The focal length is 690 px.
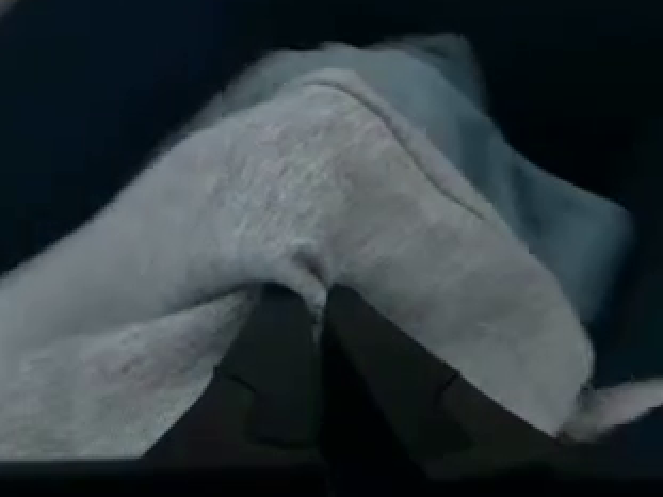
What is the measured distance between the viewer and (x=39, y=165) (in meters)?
0.312

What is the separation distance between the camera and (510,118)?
0.454m

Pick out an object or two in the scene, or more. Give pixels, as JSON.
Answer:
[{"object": "light grey garment", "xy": [278, 216]}]

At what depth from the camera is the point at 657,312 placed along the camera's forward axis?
0.984ft

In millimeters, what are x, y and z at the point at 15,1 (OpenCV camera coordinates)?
(-140, -110, 286)

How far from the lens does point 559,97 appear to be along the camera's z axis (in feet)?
1.398

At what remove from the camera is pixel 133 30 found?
0.340 metres

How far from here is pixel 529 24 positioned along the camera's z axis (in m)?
0.403

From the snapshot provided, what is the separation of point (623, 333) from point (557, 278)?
3.8 centimetres

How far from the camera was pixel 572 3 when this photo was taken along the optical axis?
14.98 inches

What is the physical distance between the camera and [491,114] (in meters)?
0.460

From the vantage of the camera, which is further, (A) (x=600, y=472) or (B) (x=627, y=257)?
(B) (x=627, y=257)

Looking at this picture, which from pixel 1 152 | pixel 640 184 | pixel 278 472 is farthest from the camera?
pixel 640 184

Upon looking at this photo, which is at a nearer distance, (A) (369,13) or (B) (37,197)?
(B) (37,197)

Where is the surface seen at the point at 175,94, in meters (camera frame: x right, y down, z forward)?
(-0.087, -0.086, 0.373)

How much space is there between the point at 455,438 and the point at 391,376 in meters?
0.014

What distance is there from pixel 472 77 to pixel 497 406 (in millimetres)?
381

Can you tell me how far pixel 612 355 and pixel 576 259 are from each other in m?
0.047
